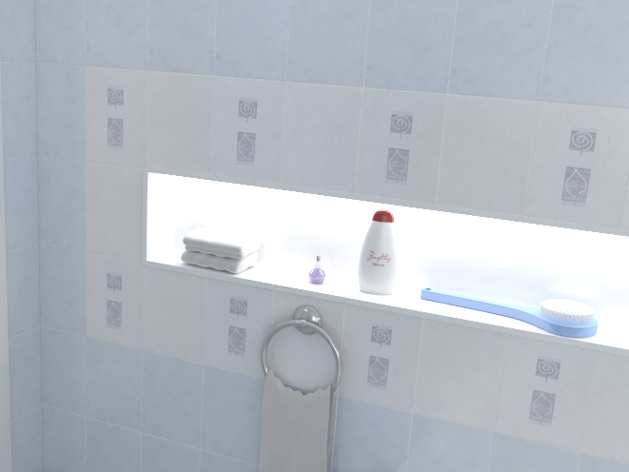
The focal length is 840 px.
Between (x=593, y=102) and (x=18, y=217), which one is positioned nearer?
(x=593, y=102)

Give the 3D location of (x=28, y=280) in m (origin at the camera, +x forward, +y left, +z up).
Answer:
(3.09, 1.07, -0.17)

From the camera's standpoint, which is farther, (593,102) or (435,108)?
(435,108)

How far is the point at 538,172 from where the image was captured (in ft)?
7.93

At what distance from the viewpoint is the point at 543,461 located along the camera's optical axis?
2569 millimetres

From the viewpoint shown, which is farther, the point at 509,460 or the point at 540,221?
the point at 509,460

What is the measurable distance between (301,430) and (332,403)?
14cm

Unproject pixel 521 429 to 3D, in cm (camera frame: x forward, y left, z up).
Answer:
(258, -62, -58)

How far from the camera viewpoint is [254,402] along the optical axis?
291cm

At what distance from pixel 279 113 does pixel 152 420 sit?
1.25 metres

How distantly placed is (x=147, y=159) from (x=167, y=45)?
15.4 inches

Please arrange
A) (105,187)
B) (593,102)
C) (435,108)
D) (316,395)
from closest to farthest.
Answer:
(593,102)
(435,108)
(316,395)
(105,187)

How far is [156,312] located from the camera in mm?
2987

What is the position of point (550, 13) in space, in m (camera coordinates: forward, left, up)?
(2.33, -0.63, 0.59)

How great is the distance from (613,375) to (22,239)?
2.04 metres

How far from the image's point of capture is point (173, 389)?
303 centimetres

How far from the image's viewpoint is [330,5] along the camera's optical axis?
8.33ft

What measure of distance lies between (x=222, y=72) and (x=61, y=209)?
2.75 ft

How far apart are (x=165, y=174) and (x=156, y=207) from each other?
12cm

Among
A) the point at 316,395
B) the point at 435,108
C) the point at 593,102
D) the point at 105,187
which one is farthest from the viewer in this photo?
the point at 105,187

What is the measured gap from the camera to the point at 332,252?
2.90 m

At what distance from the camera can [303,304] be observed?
277cm

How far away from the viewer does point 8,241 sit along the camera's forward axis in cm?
296
